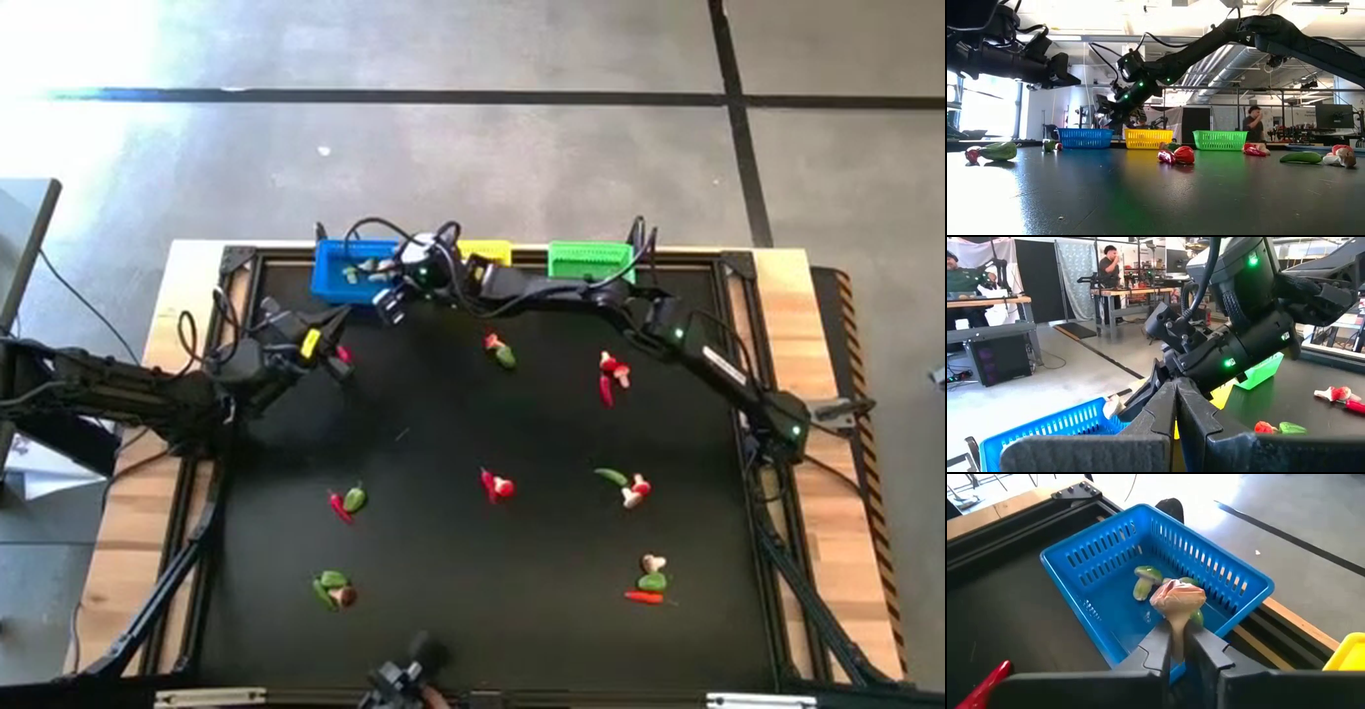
In the camera's picture, would you move the gripper up or down to point at the blue basket near [1101, 551]? Answer in JSON. Answer: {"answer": "up"}
For alignment with the blue basket near [1101, 551], would you move the gripper left or right? Answer in JSON. Answer: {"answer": "left"}
Looking down the gripper's axis, how far ahead of the tips is the blue basket near [1101, 551] (inches)? Answer in JSON. Answer: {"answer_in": 4.8}
